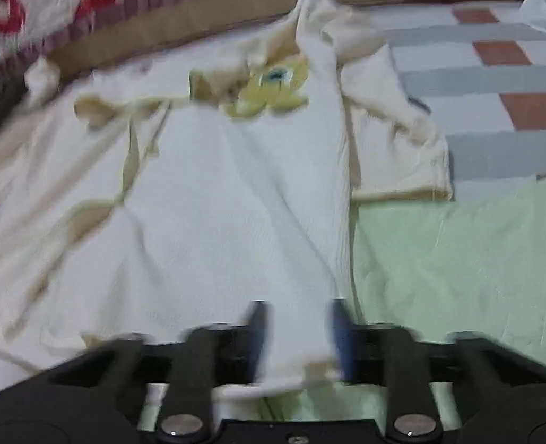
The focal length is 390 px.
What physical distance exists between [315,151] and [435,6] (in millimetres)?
429

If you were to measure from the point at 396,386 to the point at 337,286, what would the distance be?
18.8 cm

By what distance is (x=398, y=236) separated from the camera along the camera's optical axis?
0.909 feet

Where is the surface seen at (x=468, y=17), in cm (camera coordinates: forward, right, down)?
(50.9, 30.9, -32.7)

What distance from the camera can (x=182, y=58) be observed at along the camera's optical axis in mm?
668

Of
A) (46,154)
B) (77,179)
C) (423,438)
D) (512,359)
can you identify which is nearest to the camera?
(423,438)

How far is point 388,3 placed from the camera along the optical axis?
601 millimetres

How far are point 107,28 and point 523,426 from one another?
908 mm

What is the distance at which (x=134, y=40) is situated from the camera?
746mm

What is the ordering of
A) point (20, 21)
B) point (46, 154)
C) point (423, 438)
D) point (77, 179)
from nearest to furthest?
point (423, 438), point (77, 179), point (46, 154), point (20, 21)

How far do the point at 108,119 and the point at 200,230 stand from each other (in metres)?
0.345

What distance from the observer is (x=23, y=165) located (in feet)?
1.890

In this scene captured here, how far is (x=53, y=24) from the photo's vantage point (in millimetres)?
697

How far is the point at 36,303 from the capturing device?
1.099ft

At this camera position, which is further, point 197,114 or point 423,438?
point 197,114

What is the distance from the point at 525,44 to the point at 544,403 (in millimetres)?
560

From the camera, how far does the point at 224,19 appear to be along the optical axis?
0.689 metres

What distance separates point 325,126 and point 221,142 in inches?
4.61

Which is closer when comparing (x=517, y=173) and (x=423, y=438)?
(x=423, y=438)

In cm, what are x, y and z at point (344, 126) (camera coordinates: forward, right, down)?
(37.9, 7.1, -9.5)

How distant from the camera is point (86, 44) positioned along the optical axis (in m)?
0.761

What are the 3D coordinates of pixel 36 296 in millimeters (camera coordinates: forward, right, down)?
(342, -240, 76)

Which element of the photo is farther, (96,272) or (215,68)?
(215,68)
